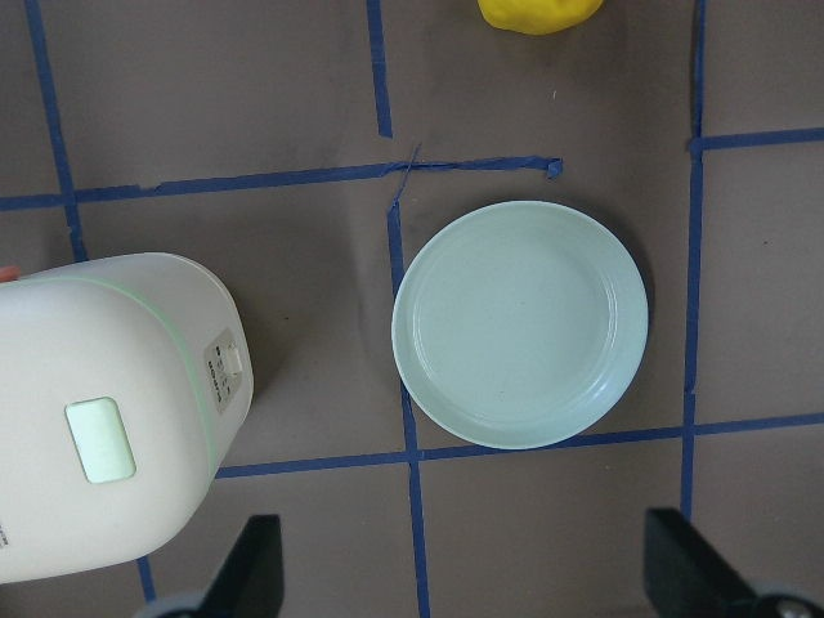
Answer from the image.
Query: What would you say the width of the pale green round plate is?
A: 56 cm B: 12 cm C: 20 cm D: 34 cm
Result: C: 20 cm
